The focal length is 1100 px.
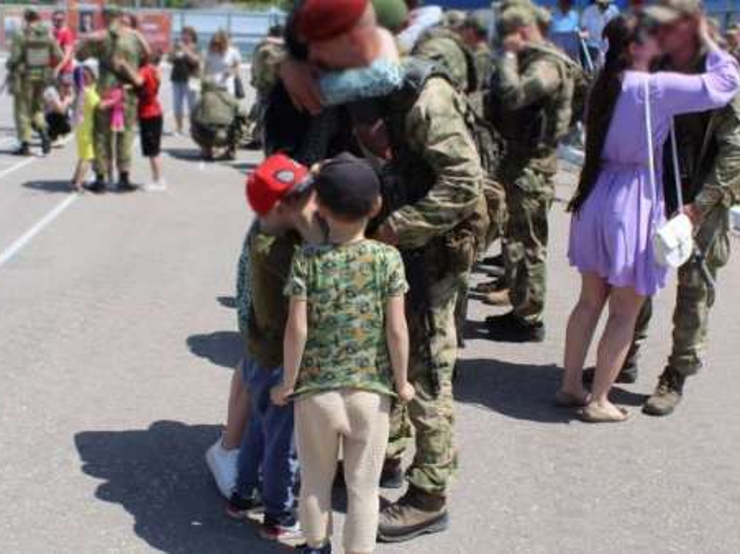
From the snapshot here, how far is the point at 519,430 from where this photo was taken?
16.4 ft

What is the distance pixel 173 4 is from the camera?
3145 inches

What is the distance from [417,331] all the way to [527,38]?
2.34m

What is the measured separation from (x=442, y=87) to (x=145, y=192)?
28.5 feet

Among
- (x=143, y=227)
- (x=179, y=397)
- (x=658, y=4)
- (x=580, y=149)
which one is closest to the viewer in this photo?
(x=658, y=4)

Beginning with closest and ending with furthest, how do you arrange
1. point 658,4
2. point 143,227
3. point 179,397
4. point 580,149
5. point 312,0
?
point 312,0, point 658,4, point 179,397, point 143,227, point 580,149

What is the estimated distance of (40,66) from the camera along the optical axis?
1439 centimetres

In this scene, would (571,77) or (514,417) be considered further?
(571,77)

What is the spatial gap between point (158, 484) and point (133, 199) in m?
7.44

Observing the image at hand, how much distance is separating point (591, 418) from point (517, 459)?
605 mm

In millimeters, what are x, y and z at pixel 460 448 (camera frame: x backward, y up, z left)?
(-4737, -741, -390)

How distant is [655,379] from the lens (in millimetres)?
5775

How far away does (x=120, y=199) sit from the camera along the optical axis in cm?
1134

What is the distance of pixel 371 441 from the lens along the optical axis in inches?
132

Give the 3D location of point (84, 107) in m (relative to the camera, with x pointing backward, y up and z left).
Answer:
(-11.33, 1.73, 2.90)

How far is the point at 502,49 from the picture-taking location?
5.52 metres

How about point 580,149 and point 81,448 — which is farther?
point 580,149

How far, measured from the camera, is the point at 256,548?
3.78 m

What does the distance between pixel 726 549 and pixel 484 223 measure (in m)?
1.44

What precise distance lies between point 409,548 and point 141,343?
9.38 ft

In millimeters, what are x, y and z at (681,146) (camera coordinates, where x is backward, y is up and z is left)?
(-4954, 594, -1420)

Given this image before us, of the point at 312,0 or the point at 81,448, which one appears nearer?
the point at 312,0

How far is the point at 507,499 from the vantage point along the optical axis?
13.9 ft
